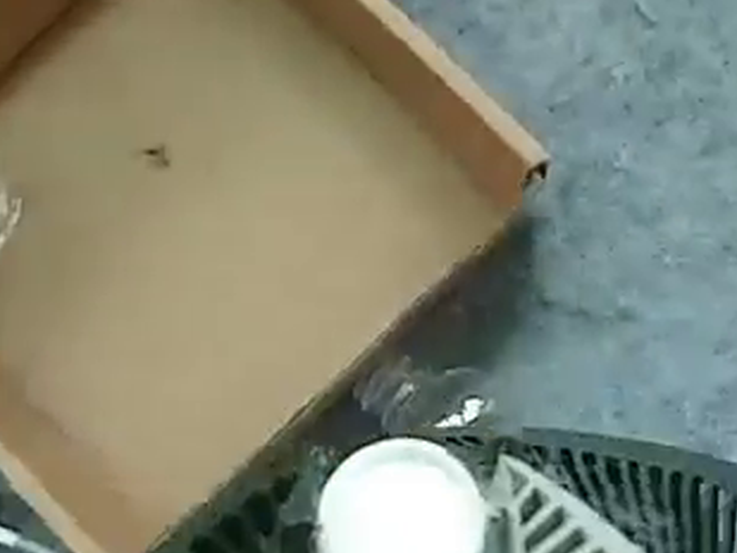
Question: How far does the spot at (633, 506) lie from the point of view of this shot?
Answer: 16.4 centimetres

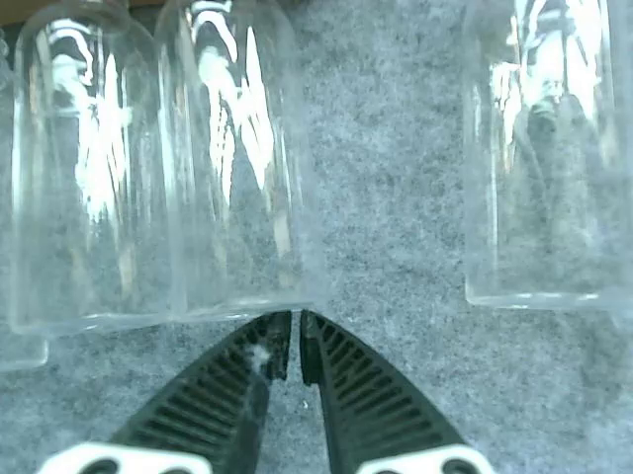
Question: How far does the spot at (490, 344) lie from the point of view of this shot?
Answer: 13.2 centimetres

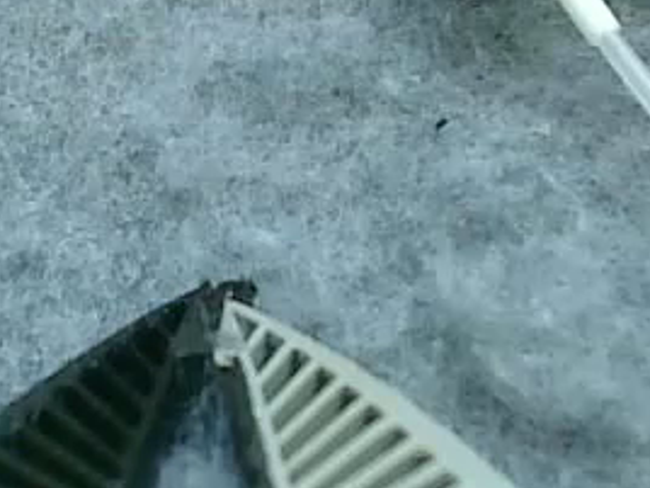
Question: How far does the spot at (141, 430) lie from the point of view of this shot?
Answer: 10.9 centimetres

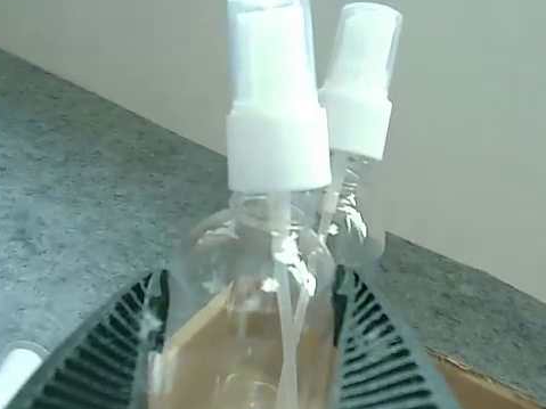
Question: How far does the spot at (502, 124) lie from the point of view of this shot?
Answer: 31.6 centimetres

